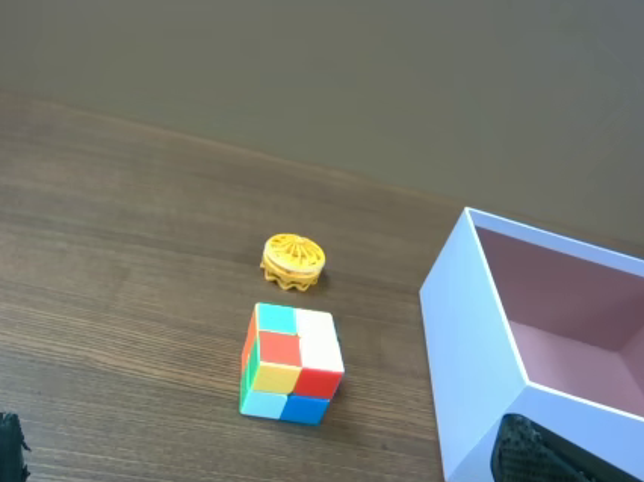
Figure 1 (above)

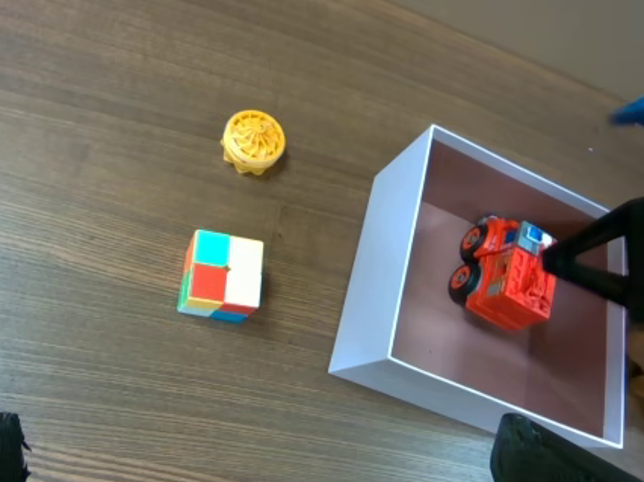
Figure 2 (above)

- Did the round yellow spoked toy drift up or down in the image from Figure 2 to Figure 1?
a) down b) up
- a) down
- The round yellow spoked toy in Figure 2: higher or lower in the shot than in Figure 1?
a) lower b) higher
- b) higher
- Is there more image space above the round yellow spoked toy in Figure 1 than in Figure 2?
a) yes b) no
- a) yes
